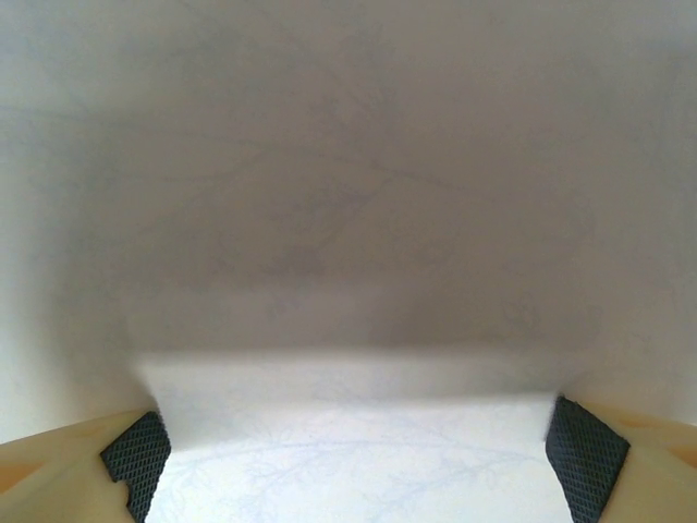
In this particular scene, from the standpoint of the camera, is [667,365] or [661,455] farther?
[667,365]

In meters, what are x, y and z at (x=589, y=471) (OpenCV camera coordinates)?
(0.045, 0.040, 0.080)

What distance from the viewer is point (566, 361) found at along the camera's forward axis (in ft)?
0.285

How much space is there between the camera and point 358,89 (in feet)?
0.215

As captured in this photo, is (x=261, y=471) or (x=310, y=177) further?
(x=261, y=471)

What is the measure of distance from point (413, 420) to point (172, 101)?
3.03 inches

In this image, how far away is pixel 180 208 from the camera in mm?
72

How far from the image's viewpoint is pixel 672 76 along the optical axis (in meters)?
0.066

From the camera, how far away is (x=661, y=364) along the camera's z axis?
0.088m

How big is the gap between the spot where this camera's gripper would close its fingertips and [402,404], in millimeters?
11

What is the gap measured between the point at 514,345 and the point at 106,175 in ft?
0.266

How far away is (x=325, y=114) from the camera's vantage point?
6.7cm

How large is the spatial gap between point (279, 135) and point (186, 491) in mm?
85

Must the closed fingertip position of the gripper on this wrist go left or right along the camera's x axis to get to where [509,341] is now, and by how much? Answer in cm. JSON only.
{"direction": "right", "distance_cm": 3.0}

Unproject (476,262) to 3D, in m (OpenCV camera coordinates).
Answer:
(0.023, 0.000, 0.078)

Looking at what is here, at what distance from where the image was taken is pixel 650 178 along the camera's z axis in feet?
0.237

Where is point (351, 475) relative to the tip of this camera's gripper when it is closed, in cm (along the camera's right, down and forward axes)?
(-0.1, 1.4, 0.5)

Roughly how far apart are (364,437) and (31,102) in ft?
0.286

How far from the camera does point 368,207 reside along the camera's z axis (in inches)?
2.87

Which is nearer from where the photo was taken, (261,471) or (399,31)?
(399,31)

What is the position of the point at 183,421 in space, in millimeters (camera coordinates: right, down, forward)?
(-36, 34, 91)

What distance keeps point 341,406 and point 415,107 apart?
0.061 metres

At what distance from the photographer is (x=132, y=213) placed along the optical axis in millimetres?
72

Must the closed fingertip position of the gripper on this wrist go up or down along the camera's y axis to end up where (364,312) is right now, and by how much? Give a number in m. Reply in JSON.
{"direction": "up", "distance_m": 0.026}

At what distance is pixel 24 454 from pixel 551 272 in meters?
0.096
